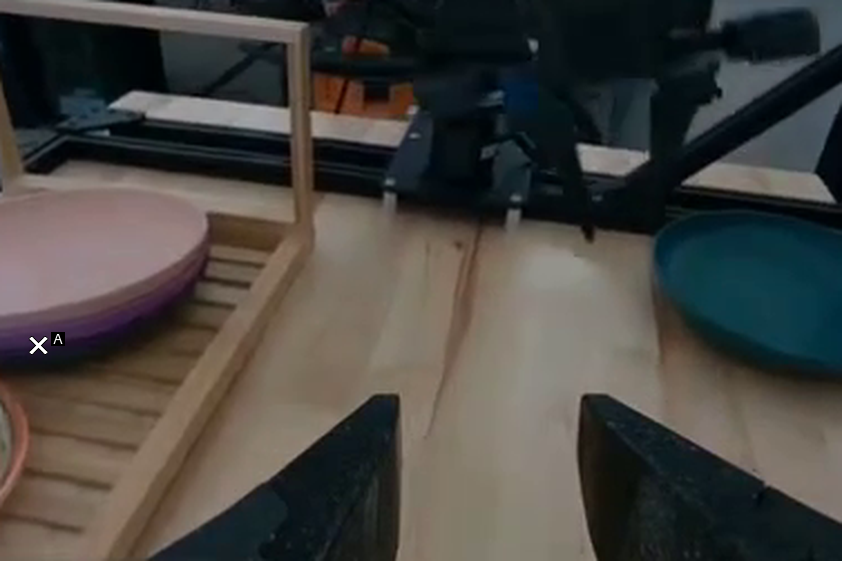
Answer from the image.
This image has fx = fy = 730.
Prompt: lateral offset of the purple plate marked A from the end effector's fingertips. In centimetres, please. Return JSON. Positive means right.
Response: {"right_cm": -23.1}

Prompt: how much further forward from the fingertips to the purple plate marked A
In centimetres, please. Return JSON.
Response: {"value_cm": 27.1}

